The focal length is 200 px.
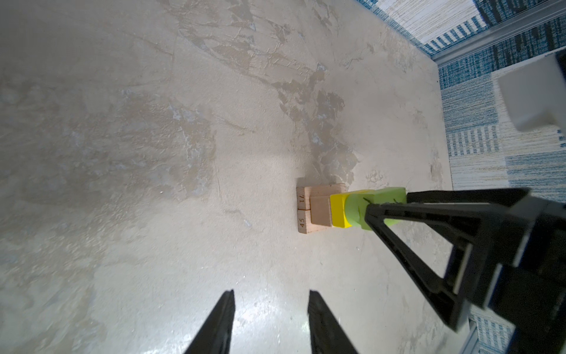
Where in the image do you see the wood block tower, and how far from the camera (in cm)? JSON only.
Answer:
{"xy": [320, 211], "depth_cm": 21.5}

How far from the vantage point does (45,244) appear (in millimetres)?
123

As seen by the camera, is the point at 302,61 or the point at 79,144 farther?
the point at 302,61

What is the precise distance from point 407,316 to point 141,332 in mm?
423

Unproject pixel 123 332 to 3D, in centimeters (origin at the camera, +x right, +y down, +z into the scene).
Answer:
(-10.4, 10.6, 13.9)

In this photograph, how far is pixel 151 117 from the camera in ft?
0.528

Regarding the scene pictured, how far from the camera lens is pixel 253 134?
212 millimetres

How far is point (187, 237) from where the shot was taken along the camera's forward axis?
168mm

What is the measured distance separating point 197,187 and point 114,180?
0.190ft

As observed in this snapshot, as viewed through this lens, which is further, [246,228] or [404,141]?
[404,141]

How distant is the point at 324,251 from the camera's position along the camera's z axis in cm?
25.4

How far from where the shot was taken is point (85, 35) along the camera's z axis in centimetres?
14.2

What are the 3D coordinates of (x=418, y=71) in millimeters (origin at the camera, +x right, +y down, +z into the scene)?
(367, -232, 495)

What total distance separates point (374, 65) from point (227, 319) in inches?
17.20

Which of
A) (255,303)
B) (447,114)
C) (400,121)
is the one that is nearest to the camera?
(255,303)

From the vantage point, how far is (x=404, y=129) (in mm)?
419

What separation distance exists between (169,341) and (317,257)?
0.551 feet

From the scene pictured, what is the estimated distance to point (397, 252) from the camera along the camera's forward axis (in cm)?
14.4
